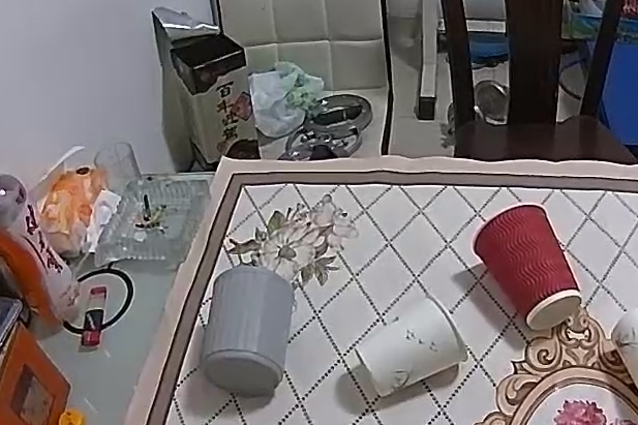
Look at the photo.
**Question:** Tell me if the grey cup @ (x=248, y=324) is up or down from the red ribbed cup @ (x=518, y=244) in this photo.
**Answer:** down

**Question:** The grey cup @ (x=248, y=324) is the target. Which way does the red ribbed cup @ (x=518, y=244) have to move in the image to reach it, right or left?
**Answer:** left

**Question:** To get the red ribbed cup @ (x=518, y=244) to the white paper cup @ (x=420, y=342), which way does it have to go in the frame: down or up?
**Answer:** down

**Question:** Camera stays still; the white paper cup @ (x=420, y=342) moves. Right or left to be horizontally centred?
**Answer:** left

